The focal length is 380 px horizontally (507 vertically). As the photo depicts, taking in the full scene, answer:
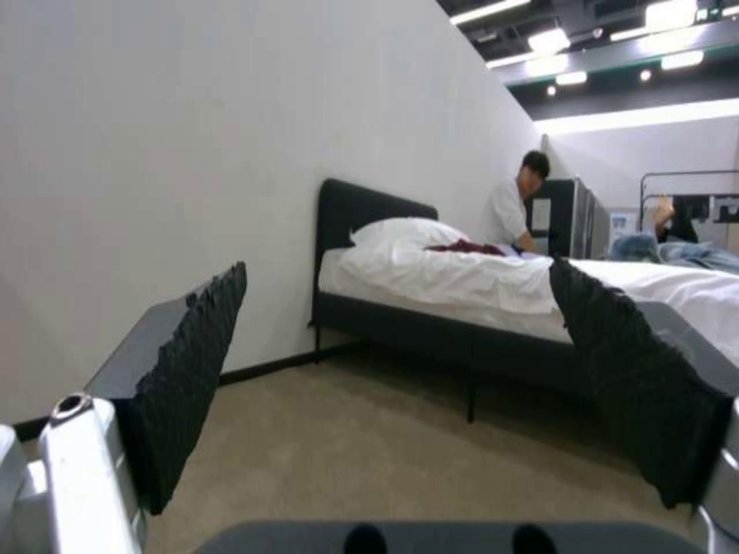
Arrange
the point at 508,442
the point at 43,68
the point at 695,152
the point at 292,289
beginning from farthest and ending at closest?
the point at 695,152, the point at 292,289, the point at 508,442, the point at 43,68

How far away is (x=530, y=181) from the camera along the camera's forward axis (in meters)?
2.906

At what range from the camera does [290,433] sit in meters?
1.449

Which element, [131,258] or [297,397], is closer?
[131,258]

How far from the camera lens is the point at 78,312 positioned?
4.339 feet

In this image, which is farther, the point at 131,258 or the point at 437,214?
the point at 437,214

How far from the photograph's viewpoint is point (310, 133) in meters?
2.085

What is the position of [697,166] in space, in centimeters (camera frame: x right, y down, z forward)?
(412.4, -106.7, 474.7)

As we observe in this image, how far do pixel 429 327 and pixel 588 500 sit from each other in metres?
0.795

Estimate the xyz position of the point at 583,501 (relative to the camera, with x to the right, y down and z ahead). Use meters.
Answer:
(0.672, 0.533, 1.189)

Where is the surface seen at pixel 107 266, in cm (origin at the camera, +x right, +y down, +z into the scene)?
(-98.0, -3.3, 137.7)

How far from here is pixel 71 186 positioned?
1.271 m

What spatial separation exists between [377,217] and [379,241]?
48.7 cm

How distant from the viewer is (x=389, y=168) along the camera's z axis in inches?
106.72

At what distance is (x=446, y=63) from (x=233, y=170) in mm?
2180

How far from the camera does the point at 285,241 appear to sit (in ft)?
6.632

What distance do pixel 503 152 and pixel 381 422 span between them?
3.607 meters

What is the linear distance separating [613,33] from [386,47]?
5.836 metres

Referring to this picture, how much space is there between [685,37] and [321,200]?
22.776 ft

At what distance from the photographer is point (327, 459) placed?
4.270ft

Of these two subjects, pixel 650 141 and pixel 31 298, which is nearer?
pixel 31 298

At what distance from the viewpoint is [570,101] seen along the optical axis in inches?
290.55

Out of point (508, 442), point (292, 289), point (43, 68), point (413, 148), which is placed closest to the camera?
point (43, 68)
